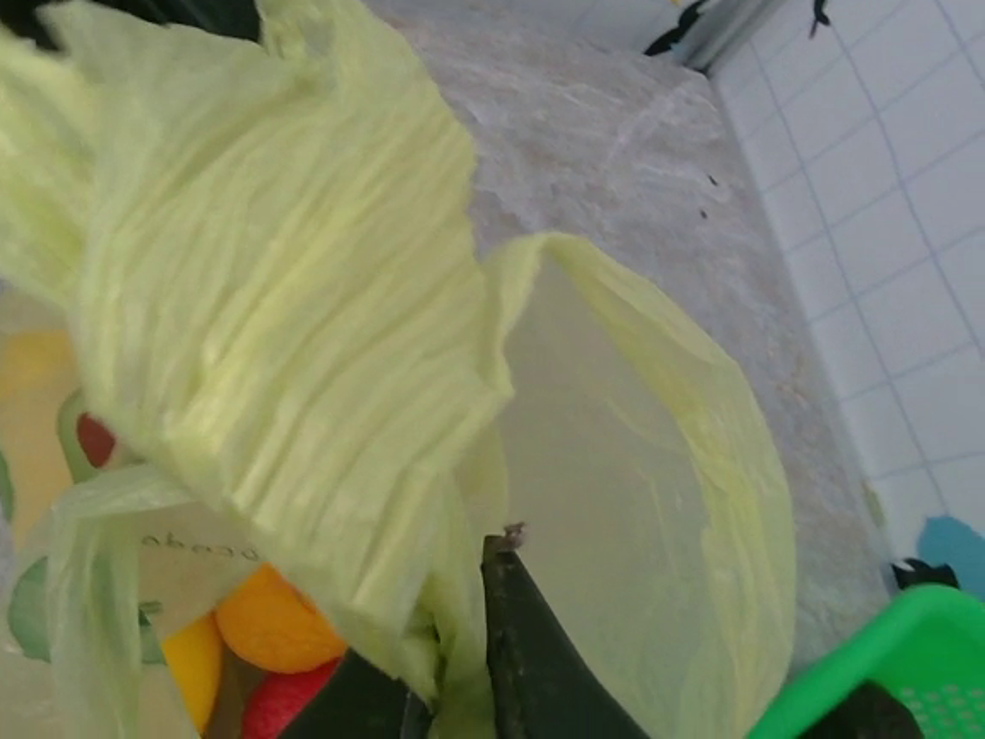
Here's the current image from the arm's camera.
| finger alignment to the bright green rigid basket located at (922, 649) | 274 mm right and 263 mm down |
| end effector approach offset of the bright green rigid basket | 198 mm |
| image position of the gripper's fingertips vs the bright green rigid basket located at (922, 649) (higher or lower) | higher |
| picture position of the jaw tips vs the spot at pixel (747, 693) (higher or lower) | higher |
